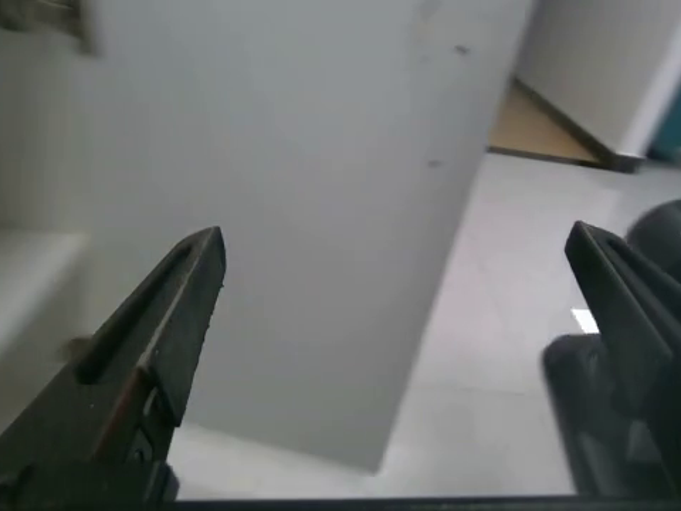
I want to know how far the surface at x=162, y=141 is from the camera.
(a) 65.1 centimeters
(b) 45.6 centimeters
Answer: (b) 45.6 centimeters
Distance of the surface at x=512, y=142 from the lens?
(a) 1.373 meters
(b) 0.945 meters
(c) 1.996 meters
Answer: (c) 1.996 meters
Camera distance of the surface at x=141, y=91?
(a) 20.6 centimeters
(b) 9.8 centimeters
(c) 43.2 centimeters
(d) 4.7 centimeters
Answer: (c) 43.2 centimeters
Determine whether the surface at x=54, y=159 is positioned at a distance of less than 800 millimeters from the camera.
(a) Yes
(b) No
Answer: (a) Yes
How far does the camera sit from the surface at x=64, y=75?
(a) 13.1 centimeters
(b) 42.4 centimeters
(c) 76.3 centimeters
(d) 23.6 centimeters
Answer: (b) 42.4 centimeters
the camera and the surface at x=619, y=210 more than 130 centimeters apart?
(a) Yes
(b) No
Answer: (a) Yes
